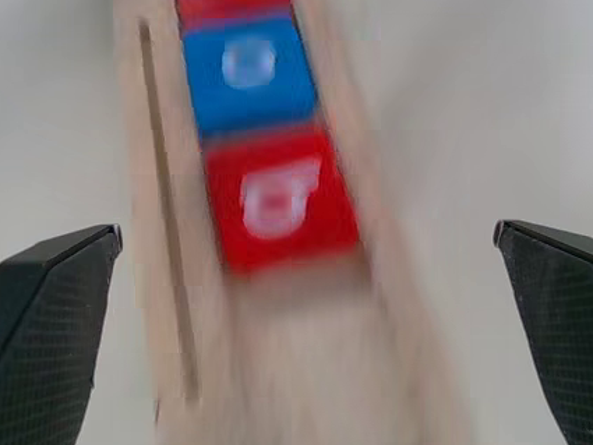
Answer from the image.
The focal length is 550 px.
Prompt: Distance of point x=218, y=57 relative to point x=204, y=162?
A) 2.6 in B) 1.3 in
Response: B) 1.3 in

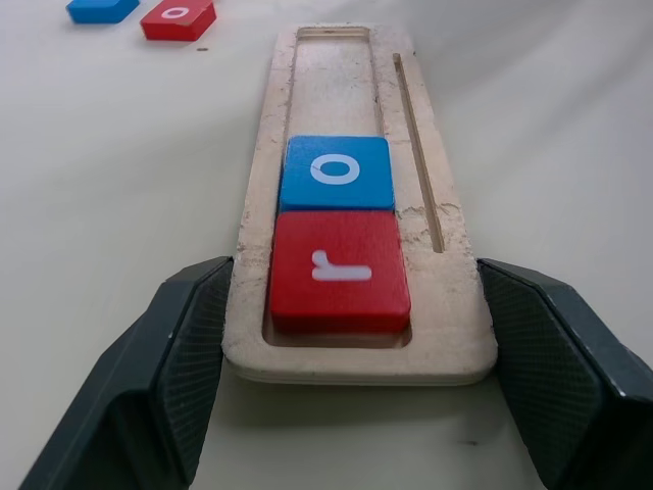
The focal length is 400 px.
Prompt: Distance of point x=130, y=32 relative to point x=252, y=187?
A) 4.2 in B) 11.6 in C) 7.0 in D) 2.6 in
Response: C) 7.0 in

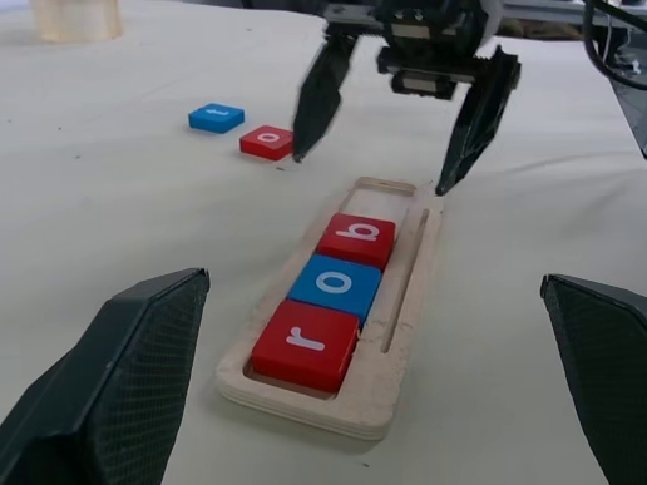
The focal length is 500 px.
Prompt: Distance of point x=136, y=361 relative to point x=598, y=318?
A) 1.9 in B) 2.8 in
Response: B) 2.8 in

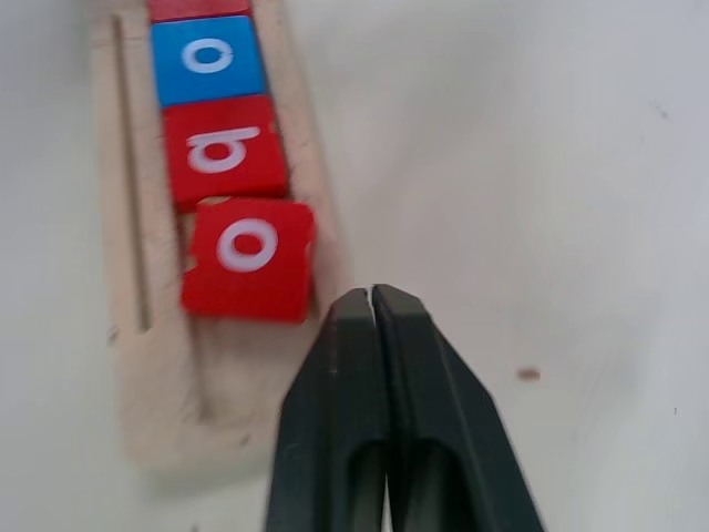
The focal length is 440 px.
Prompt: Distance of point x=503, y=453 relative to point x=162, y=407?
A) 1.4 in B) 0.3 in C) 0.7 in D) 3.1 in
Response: D) 3.1 in

